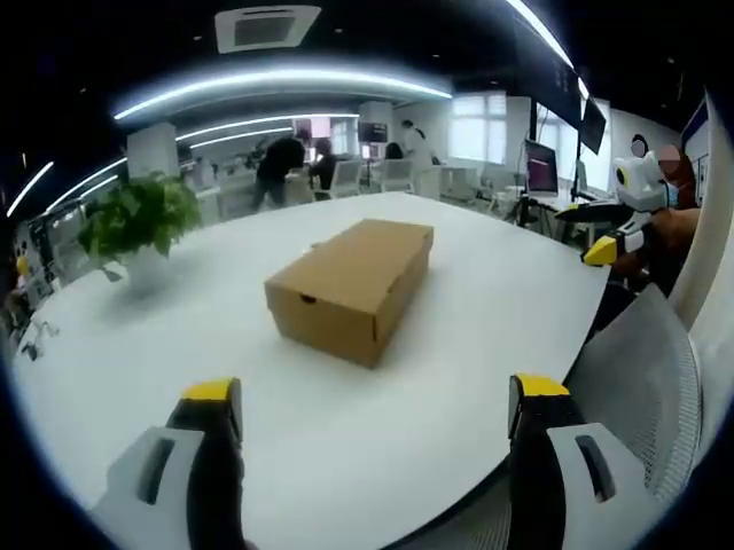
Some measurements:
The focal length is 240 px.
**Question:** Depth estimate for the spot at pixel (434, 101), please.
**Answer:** 4.82 m or so.

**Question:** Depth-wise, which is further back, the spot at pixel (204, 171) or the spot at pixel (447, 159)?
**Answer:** It's the spot at pixel (447, 159).

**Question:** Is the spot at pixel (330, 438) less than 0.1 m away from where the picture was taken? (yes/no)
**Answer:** No

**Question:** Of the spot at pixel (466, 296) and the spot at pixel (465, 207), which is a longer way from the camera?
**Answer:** The spot at pixel (465, 207) is more distant.

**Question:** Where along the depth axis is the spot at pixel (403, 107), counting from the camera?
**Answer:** It's roughly 5.54 m from the lens.

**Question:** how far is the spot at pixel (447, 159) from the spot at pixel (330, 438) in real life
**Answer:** The distance is about 5.81 m.

